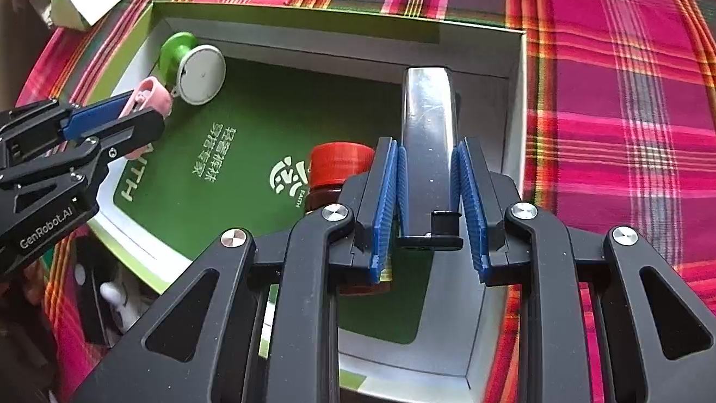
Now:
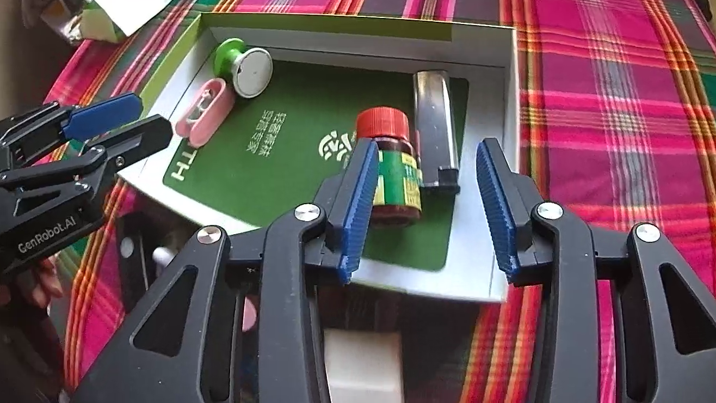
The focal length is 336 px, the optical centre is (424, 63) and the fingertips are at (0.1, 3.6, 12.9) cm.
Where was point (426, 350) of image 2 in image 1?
out of view
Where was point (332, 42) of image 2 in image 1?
[296, 40]
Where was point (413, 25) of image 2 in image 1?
[392, 22]
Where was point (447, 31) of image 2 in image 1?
[434, 31]
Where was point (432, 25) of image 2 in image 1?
[416, 23]
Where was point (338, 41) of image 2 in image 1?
[302, 39]
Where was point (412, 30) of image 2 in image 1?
[391, 28]
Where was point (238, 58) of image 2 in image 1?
[185, 57]
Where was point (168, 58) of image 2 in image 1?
[120, 52]
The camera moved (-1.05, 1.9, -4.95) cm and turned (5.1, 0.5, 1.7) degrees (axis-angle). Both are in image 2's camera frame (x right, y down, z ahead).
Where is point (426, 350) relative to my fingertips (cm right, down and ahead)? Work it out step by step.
Same point in image 1: out of view, so can't triangulate
Depth by eye ≈ 11.0 cm
Right of the camera ≈ 0.1 cm
Down from the camera ≈ 12.9 cm
Offset = (right, down, depth) - fingertips = (0.1, 12.9, 11.0) - (0.1, 3.6, 12.9) = (0.0, 9.3, -1.9) cm
Is that point where the fingertips would close? no
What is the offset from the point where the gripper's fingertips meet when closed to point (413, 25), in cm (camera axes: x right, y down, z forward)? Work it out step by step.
Same point in image 1: (392, 22)
Lens distortion: small
Corrected for the turn = (392, 22) rotated by (-5.1, -0.5, -1.7) degrees = (389, 53)
Parallax in y = 53 - 25 = 28 px
Pixels from centre = 53 - 63 = -10 px
Depth = (focal length · move down - pixels from centre · move ahead) / parallax = (336 · 1.9 - (-10) · (-4.95)) / 28 = (638.4 - 49.5) / 28 = 588.9 / 28 = 21.0 cm
Right of the camera = (x - centre x) · depth / focal length = (413 - 424) · 21.0 / 336 = -0.7 cm
Down from the camera = (y - centre y) · depth / focal length = (25 - 63) · 21.0 / 336 = -2.4 cm
Offset = (right, down, depth) - fingertips = (-0.7, -2.4, 21.0) - (0.1, 3.6, 12.9) = (-0.8, -6.0, 8.1) cm
Is that point where the fingertips would close? no
